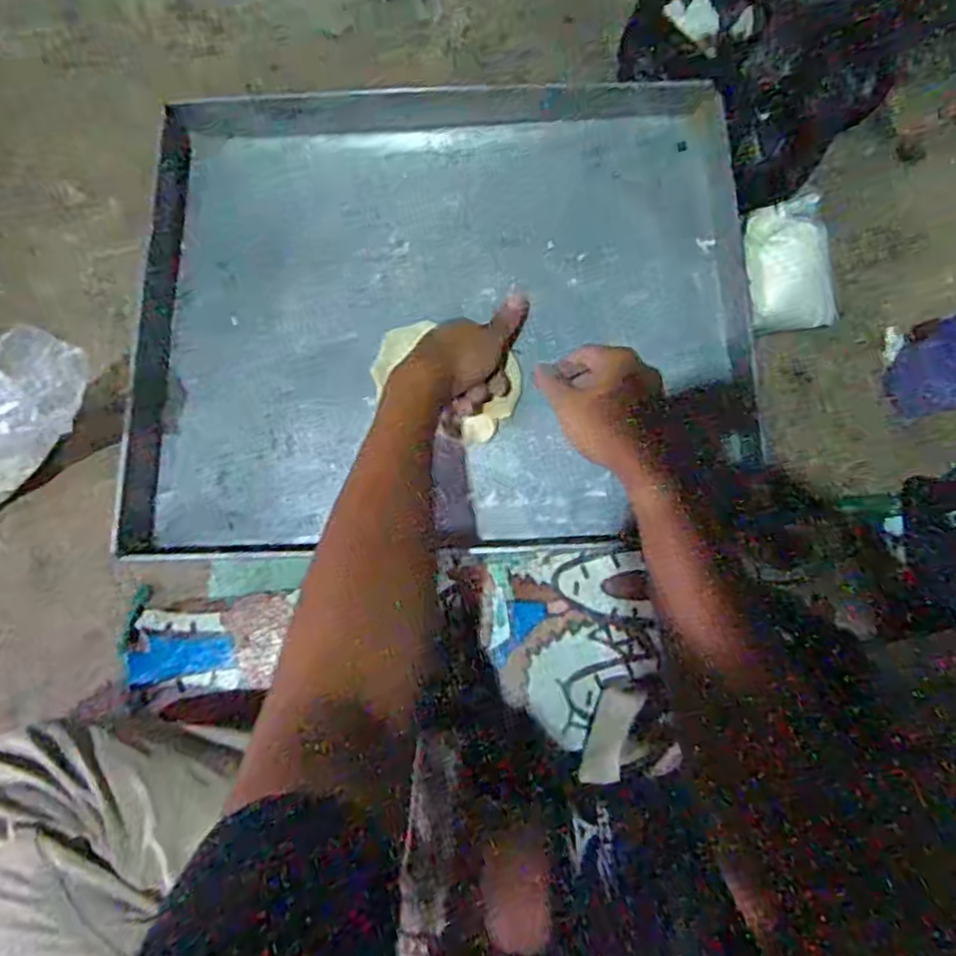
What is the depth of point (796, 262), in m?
0.584
